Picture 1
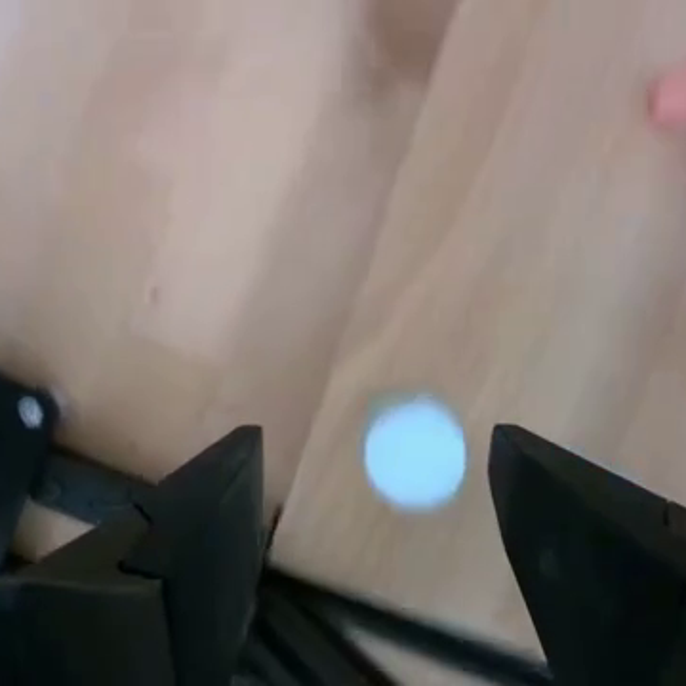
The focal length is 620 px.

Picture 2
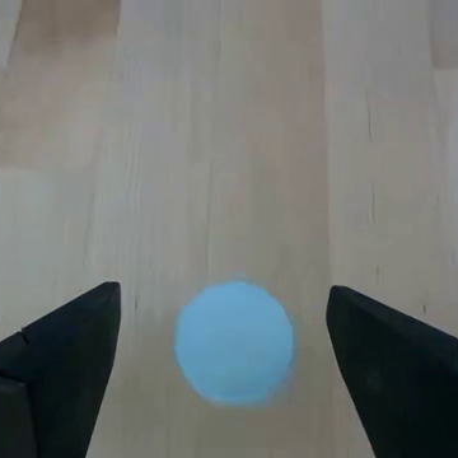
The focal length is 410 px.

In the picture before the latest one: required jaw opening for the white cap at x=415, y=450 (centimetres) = 3.7
